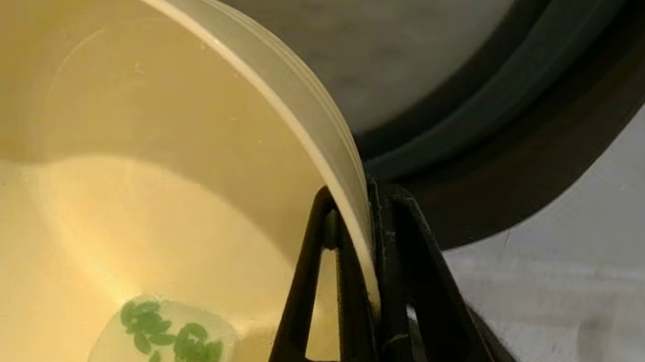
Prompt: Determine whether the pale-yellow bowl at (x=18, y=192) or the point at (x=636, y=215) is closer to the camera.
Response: the pale-yellow bowl at (x=18, y=192)

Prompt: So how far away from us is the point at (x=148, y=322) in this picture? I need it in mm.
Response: around 181 millimeters

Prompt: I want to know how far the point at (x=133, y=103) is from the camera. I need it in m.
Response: around 0.162 meters

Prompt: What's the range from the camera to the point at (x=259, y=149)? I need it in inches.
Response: around 6.1 inches

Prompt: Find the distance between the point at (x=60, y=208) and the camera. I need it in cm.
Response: around 18.0 centimeters

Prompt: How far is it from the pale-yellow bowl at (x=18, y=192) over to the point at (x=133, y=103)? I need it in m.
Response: around 0.051 meters

